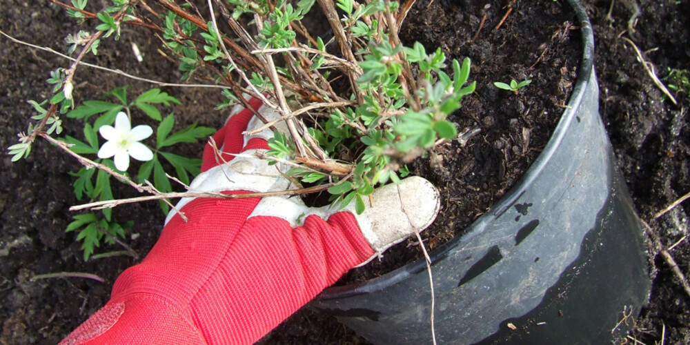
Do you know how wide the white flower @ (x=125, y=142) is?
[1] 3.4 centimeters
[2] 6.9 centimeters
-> 1
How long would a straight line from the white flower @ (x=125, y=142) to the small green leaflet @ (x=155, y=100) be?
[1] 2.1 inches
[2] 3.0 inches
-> 1
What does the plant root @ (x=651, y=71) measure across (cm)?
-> 0.4 centimeters
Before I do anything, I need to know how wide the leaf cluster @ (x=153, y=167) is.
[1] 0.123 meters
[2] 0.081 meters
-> 2
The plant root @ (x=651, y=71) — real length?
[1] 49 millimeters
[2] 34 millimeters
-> 1
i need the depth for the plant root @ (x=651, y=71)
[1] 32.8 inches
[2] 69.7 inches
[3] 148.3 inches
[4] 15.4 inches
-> 4
